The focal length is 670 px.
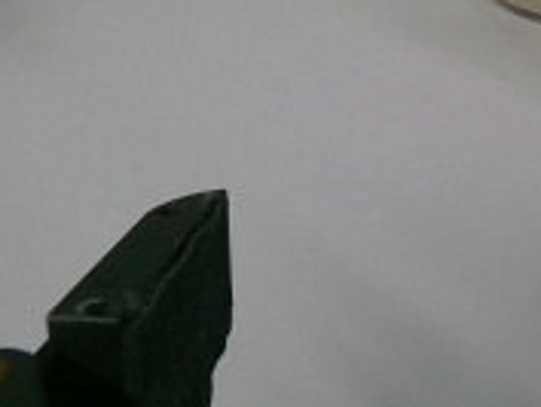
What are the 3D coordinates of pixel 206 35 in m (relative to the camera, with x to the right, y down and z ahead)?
(-0.026, -0.073, 0.295)

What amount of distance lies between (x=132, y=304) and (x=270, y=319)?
4.86 inches

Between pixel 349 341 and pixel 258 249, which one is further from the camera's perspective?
pixel 258 249

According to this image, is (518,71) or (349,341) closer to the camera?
(349,341)

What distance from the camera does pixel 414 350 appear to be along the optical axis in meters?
0.172

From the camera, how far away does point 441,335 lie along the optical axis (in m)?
0.172

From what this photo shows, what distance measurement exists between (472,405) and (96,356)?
0.378 feet

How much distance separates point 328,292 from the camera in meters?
0.192

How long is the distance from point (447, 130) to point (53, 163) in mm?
149

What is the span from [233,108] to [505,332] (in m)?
0.137

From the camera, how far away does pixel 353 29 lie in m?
0.269

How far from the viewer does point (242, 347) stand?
0.623 ft

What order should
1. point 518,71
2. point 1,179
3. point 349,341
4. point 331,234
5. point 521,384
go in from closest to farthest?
point 521,384 → point 349,341 → point 331,234 → point 518,71 → point 1,179

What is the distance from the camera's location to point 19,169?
270 mm

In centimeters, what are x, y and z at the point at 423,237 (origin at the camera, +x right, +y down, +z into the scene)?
(4.6, 1.0, 19.4)

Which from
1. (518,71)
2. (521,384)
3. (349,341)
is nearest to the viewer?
(521,384)

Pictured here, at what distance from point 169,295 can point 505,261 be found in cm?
12.8

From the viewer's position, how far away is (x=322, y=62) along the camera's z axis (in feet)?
0.855

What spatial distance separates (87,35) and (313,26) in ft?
0.361

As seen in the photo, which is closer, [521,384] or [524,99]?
[521,384]

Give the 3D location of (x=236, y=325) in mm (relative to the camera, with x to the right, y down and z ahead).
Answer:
(-9, 35, 195)

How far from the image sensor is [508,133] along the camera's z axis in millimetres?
209

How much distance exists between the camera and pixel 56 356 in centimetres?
7.1
